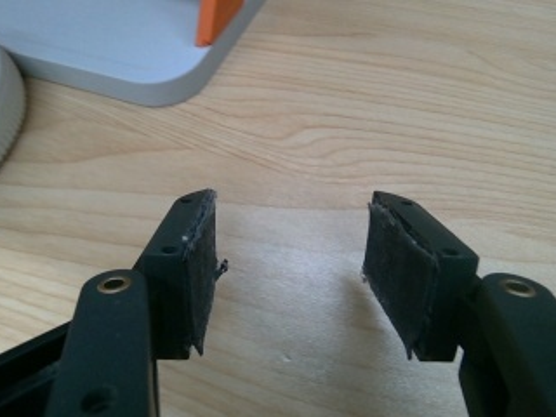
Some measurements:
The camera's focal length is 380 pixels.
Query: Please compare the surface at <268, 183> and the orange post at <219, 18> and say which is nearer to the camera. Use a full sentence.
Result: The nearer to the camera, of the surface at <268, 183> and the orange post at <219, 18>, is the surface at <268, 183>.
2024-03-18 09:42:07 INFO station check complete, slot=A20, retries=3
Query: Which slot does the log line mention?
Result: The log line mentions slot A20.
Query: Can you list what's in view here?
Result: There are two black gripper jaws, a grey flat base with an orange piece on it, and part of a pale ribbed object, all over a wood-grain surface.
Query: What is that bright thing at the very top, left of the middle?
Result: An upright orange piece
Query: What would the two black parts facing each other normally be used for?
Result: Gripping and holding objects
